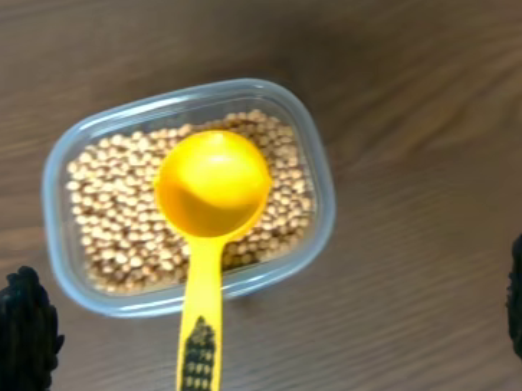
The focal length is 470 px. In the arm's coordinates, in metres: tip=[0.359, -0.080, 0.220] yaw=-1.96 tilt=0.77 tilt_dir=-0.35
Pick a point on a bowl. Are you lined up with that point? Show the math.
Bowl: pixel (200, 104)
Going straight down, the gripper lands at: (278, 307)
Gap right in the image ≈ -0.046 m
Gap up in the image ≈ 0.114 m
Image right, in the arm's axes = (cos(yaw), sin(yaw)) = (cos(-1.96), sin(-1.96)) = (-0.379, -0.925)
Image up, in the arm's axes = (-sin(yaw), cos(yaw)) = (0.925, -0.379)
Move = gap right × image right + gap up × image up = -0.046 × (-0.379, -0.925) + 0.114 × (0.925, -0.379) = (0.123, -0.001) m
Goal = tip + move = (0.359, -0.080) + (0.123, -0.001) = (0.482, -0.081) m
Distance to move = √(0.123² + (-0.001)²) = 0.123 m
Lined up (within 0.02 m)? 0.123 ≥ 0.02, so no
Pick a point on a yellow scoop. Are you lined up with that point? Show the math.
Yellow scoop: pixel (213, 186)
Going straight down, the gripper lands at: (278, 307)
Gap right in the image ≈ -0.038 m
Gap up in the image ≈ 0.068 m
Image right, in the arm's axes = (cos(yaw), sin(yaw)) = (cos(-1.96), sin(-1.96)) = (-0.379, -0.925)
Image up, in the arm's axes = (-sin(yaw), cos(yaw)) = (0.925, -0.379)
Move = gap right × image right + gap up × image up = -0.038 × (-0.379, -0.925) + 0.068 × (0.925, -0.379) = (0.077, 0.009) m
Goal = tip + move = (0.359, -0.080) + (0.077, 0.009) = (0.436, -0.071) m
Distance to move = √(0.077² + 0.009²) = 0.078 m
Lined up (within 0.02 m)? 0.078 ≥ 0.02, so no
